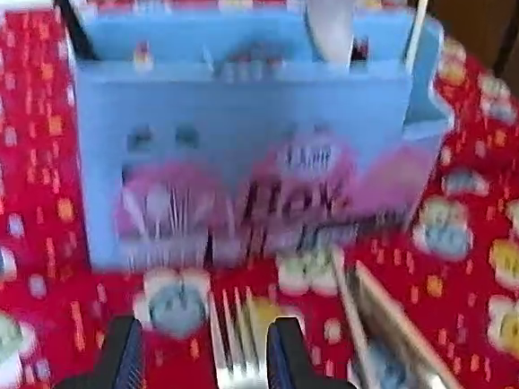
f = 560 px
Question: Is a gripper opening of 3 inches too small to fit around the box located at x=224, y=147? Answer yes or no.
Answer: Yes.

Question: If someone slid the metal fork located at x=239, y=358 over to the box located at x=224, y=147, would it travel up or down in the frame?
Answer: Up.

